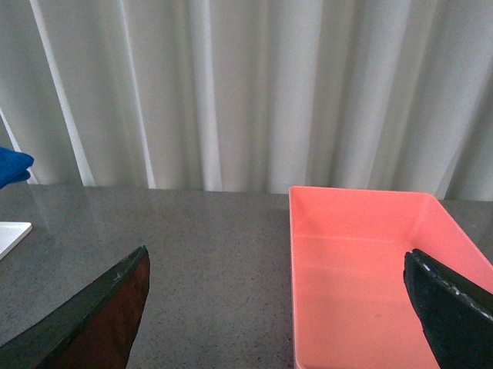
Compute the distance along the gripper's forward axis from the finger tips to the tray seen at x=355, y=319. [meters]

About 0.192 meters.

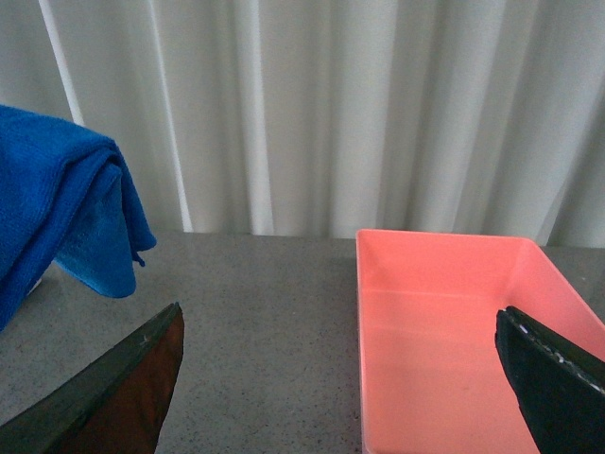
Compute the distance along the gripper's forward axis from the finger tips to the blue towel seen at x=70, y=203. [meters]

About 0.166 meters.

